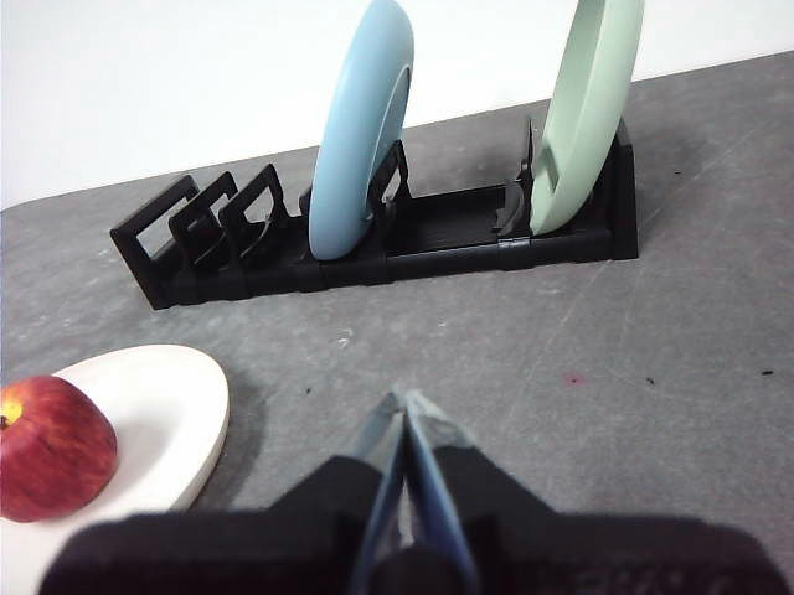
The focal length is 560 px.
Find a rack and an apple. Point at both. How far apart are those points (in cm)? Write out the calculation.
Rack: at (410, 242), depth ≈ 47.1 cm
Apple: at (50, 448), depth ≈ 27.7 cm
Difference across the image ≈ 21.5 cm
Depth difference = 47.1 − 27.7 = 19.4 cm
Straight-line distance = √(difference across the image² + depth difference²) = √(21.5² + 19.4²) = 29.0 cm
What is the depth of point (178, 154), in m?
0.867
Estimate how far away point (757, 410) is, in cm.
25.4
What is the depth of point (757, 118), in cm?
51.3
